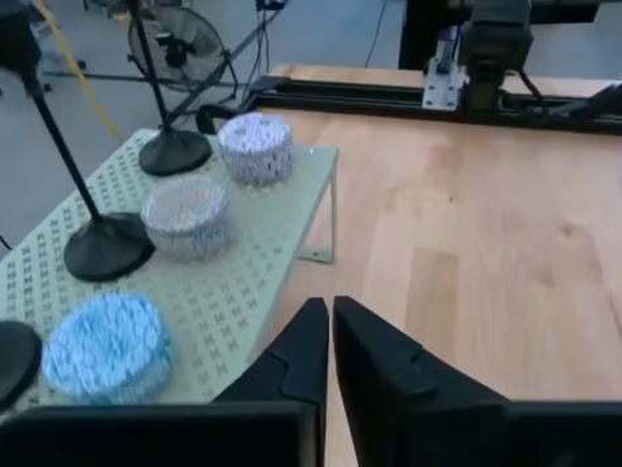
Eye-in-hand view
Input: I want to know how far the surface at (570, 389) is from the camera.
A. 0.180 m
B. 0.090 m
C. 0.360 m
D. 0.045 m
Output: C
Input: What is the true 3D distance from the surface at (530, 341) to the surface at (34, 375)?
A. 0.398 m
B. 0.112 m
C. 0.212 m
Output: A
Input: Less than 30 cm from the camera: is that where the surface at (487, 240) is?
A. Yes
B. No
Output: B
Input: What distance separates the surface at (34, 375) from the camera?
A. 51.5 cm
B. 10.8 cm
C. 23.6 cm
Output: C
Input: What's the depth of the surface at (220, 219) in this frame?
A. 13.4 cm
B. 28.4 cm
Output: B
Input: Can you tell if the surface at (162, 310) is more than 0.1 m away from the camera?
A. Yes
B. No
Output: A
